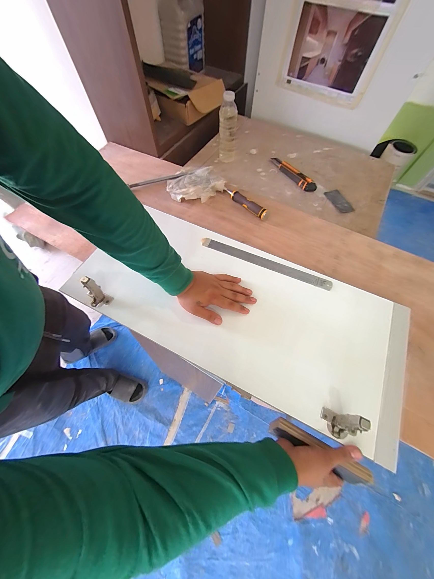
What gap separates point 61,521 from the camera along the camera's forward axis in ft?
0.499

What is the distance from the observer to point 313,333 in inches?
17.22

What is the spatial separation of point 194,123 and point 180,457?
3.301 ft

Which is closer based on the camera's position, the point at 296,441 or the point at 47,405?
the point at 296,441

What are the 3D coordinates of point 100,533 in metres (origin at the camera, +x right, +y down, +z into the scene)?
(-0.099, 0.207, 0.172)

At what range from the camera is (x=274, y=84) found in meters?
0.789

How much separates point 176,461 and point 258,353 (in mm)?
226

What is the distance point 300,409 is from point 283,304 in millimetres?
207

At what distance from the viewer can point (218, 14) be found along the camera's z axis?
87.8 cm

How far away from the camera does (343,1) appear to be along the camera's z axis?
57.6 centimetres

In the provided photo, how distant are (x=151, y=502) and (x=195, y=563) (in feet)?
3.472

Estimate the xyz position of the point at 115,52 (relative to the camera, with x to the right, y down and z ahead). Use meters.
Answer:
(-0.260, -0.608, 0.521)

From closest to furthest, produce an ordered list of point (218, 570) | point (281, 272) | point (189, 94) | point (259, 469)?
point (259, 469), point (281, 272), point (189, 94), point (218, 570)

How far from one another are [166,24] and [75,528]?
4.413ft

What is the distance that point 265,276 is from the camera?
49.4cm

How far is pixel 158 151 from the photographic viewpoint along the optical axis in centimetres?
72.2

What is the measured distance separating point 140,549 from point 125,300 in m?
0.380

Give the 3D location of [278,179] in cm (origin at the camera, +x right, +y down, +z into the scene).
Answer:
(21.4, -37.8, 69.8)

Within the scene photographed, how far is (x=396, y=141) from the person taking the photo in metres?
1.542

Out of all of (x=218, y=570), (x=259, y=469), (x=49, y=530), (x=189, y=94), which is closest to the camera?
(x=49, y=530)

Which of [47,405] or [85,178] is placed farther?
[47,405]

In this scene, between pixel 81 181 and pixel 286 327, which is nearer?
pixel 81 181

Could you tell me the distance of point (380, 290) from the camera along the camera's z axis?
0.505 metres
